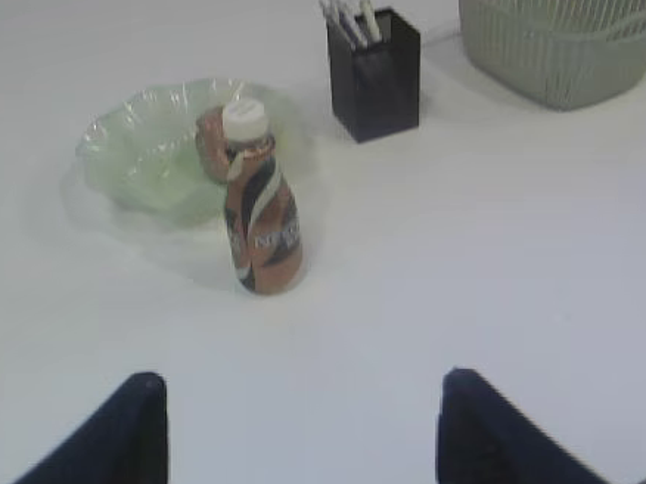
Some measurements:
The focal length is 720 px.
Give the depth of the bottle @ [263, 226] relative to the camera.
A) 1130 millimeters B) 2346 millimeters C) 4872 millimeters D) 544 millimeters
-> D
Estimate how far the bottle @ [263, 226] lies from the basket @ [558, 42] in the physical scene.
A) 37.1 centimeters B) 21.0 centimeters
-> A
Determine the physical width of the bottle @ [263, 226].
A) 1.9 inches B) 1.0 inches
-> A
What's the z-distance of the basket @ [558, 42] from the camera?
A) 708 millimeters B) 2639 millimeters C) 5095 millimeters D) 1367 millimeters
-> A
